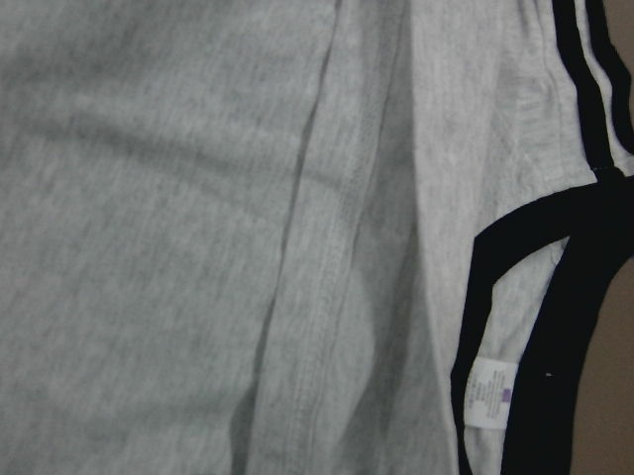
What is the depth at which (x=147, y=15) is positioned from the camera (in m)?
0.142

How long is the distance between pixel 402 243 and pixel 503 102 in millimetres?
71

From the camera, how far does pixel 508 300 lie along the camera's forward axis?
0.178 m

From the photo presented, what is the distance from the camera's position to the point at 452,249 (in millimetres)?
163

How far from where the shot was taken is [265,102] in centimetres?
15.2

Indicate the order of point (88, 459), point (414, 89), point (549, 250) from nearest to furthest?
point (88, 459), point (414, 89), point (549, 250)

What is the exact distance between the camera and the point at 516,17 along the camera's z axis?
17.7 centimetres

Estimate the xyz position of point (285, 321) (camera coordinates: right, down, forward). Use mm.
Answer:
(-11, 28, 148)

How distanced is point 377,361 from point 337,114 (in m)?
0.086

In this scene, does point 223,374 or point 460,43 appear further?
point 460,43

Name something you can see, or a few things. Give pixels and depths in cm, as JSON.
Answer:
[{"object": "cloth", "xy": [150, 248], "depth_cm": 14.0}]

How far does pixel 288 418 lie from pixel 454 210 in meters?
0.090

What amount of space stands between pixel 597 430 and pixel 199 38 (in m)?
0.215

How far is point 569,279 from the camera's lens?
0.609 ft

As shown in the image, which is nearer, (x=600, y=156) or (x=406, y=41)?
(x=406, y=41)

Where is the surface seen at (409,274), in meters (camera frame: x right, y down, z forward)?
(0.032, 0.013, 0.160)

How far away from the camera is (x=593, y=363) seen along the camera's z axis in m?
0.189

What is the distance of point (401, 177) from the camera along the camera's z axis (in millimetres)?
159
